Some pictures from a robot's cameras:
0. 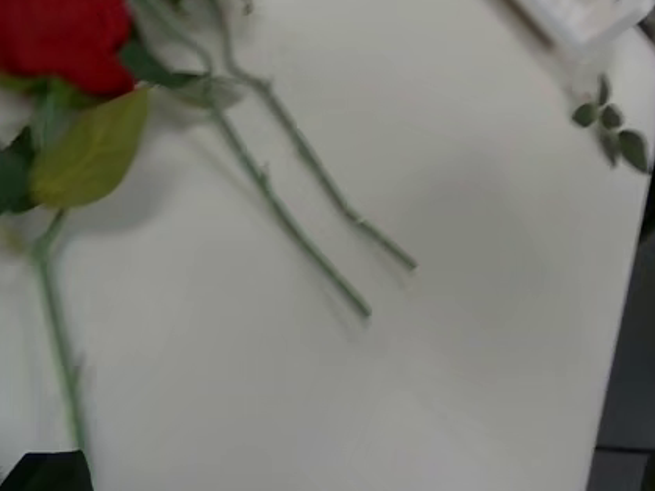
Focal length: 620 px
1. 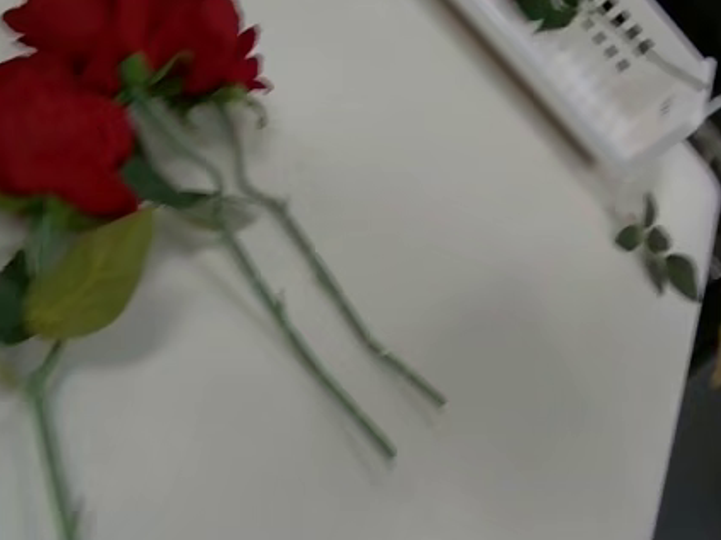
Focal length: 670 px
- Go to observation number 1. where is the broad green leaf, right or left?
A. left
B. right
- A
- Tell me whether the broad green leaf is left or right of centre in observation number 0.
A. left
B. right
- A
